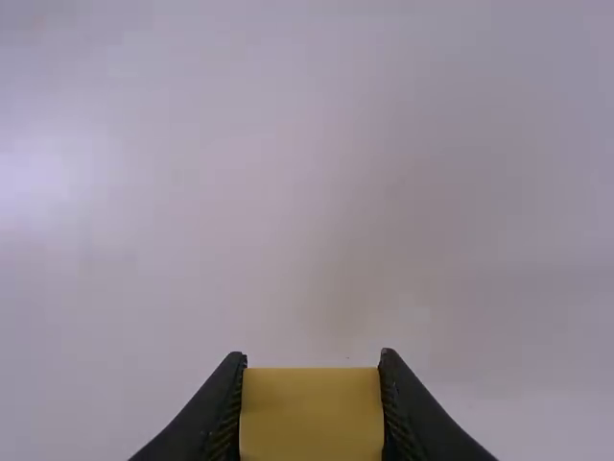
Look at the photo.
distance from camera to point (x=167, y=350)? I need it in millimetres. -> Around 170 millimetres.
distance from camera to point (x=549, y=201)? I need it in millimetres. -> Around 128 millimetres.
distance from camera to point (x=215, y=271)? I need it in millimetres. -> Around 156 millimetres.
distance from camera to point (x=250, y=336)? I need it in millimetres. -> Around 161 millimetres.
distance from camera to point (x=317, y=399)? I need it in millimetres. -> Around 84 millimetres.
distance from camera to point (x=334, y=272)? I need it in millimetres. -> Around 147 millimetres.
